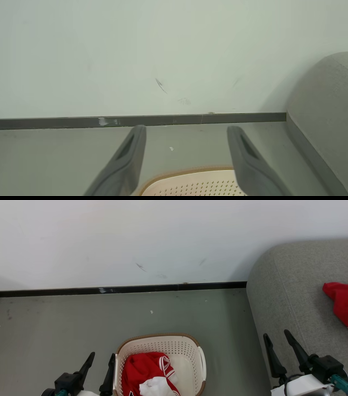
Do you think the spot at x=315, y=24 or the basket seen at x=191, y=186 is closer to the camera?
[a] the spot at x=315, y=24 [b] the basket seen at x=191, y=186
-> [b]
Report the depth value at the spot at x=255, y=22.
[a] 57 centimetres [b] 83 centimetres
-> [a]
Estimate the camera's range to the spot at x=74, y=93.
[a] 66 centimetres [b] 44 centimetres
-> [a]
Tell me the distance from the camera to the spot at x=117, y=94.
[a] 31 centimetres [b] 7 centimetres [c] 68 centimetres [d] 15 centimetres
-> [c]
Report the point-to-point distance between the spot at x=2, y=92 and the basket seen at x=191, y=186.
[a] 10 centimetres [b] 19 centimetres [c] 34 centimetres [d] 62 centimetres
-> [d]
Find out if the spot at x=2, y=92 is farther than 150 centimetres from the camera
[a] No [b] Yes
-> [a]
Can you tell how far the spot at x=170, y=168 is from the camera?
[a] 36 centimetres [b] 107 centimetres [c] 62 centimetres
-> [c]
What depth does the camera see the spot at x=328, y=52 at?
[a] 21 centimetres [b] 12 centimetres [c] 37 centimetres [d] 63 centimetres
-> [d]
